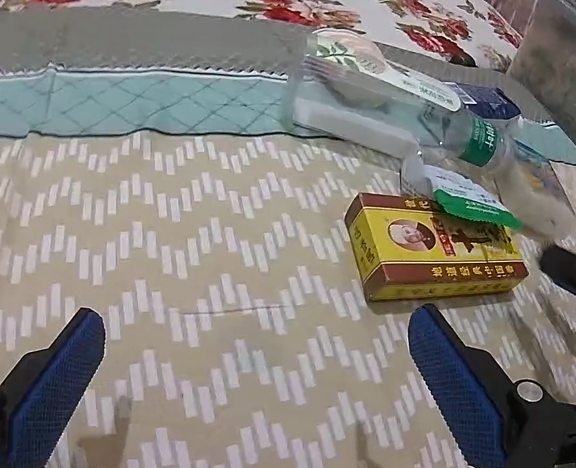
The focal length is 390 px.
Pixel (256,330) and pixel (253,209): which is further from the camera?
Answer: pixel (253,209)
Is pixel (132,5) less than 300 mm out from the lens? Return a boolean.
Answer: false
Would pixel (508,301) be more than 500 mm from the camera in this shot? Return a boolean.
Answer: false
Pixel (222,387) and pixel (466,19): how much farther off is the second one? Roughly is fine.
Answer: 773 mm
